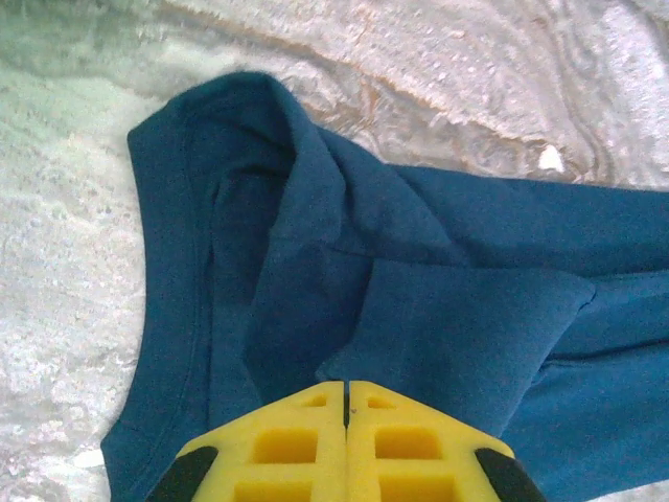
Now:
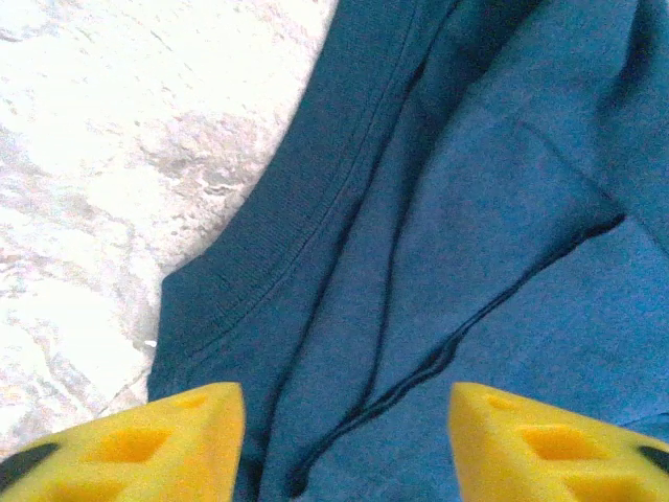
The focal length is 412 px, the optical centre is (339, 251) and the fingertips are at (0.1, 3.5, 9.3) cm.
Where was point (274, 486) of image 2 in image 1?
out of view
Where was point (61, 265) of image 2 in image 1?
[47, 445]
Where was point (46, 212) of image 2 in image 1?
[29, 417]
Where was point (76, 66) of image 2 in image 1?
[23, 328]
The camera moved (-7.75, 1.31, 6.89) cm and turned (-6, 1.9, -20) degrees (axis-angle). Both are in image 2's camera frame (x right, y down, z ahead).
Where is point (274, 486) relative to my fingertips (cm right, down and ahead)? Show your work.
Match in image 1: out of view, so can't triangulate
Depth by eye ~ 14.4 cm
Right of the camera = (x - centre x) * depth / focal length = (274 - 339) * 14.4 / 412 = -2.3 cm
Down from the camera = (y - centre y) * depth / focal length = (486 - 251) * 14.4 / 412 = 8.2 cm
From the fingertips = (right, down, depth) - fingertips = (-2.3, 8.2, 14.4) - (0.1, 3.5, 9.3) = (-2.4, 4.7, 5.1) cm
Would closing now pinch that exact spot? no
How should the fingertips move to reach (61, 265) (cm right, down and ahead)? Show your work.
Match in image 1: (47, 445)
Lens distortion: small
Without the rotation = (47, 445) rotated by (6, -1.9, 20) degrees = (-6, 288)
Shift in x = -6 - 61 = -67 px
Pixels from centre = -6 - 339 = -345 px
Depth = (focal length * move right - pixels from centre * move ahead) / shift = (412 * (-7.75) - (-345) * 6.89) / (-67) = (-3193 - (-2377.05)) / (-67) = -815.95 / (-67) = 12.2 cm
Right of the camera = (x - centre x) * depth / focal length = (61 - 339) * 12.2 / 412 = -8.2 cm
Down from the camera = (y - centre y) * depth / focal length = (265 - 251) * 12.2 / 412 = 0.4 cm
From the fingertips = (right, down, depth) - fingertips = (-8.2, 0.4, 12.2) - (0.1, 3.5, 9.3) = (-8.3, -3.1, 2.9) cm
Would closing now pinch that exact spot? no
